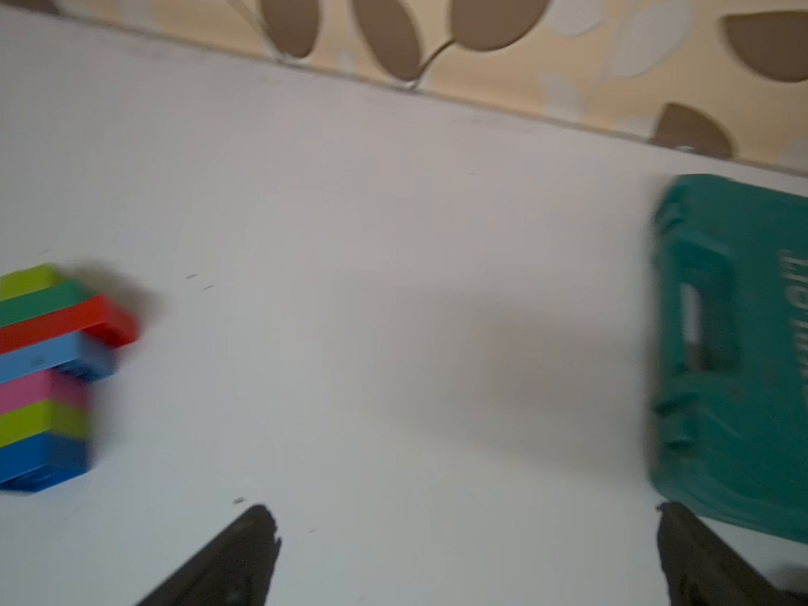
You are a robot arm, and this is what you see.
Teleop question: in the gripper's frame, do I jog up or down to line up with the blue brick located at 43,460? Shift down.
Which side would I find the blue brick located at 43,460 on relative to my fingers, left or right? That's left.
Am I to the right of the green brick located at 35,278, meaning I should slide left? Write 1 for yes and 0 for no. 1
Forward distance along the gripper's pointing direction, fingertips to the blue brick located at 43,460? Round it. About 10cm along the axis.
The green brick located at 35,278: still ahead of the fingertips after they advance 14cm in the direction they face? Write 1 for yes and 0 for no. 1
